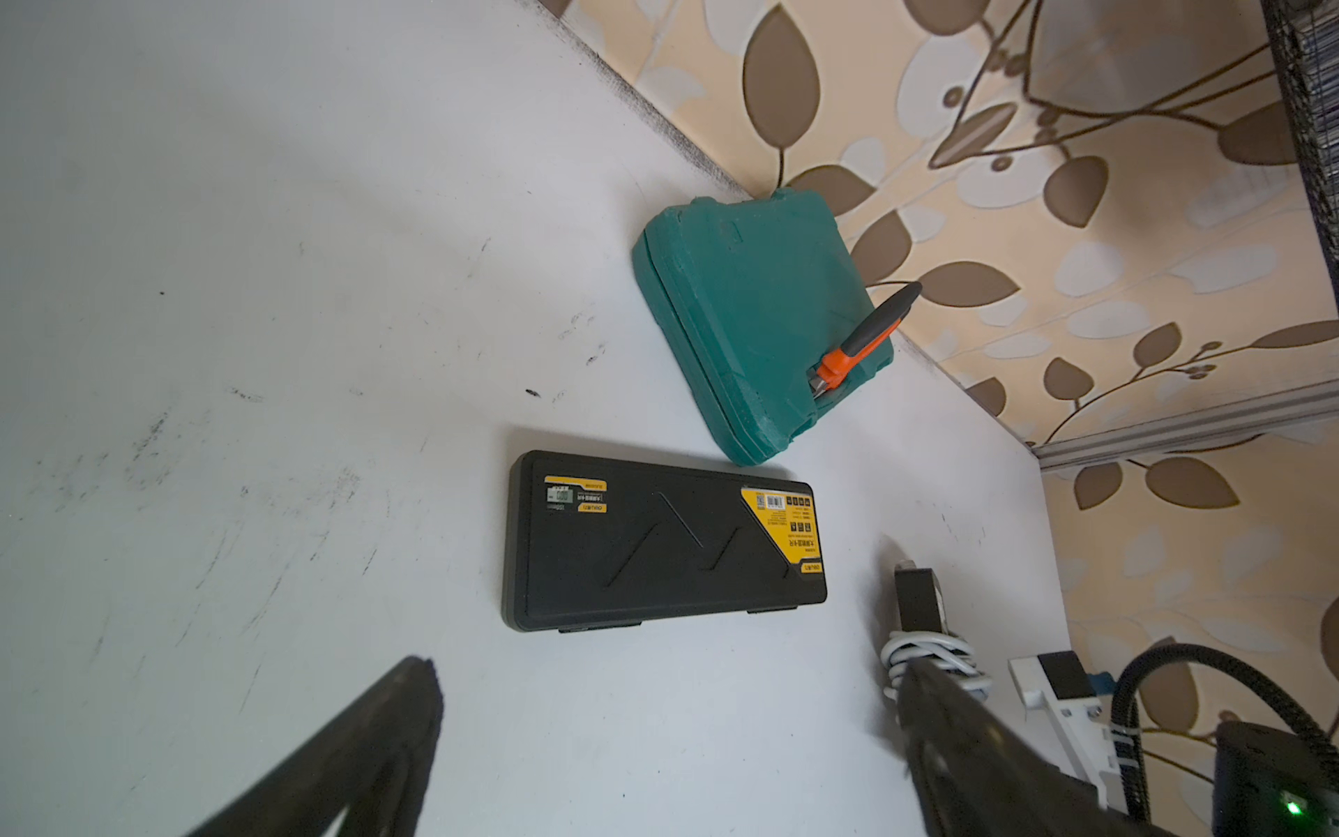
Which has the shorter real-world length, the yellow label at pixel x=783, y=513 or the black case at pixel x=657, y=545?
The yellow label
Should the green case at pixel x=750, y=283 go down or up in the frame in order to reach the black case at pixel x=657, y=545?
Down
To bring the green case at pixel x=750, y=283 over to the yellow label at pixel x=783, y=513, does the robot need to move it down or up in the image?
Down
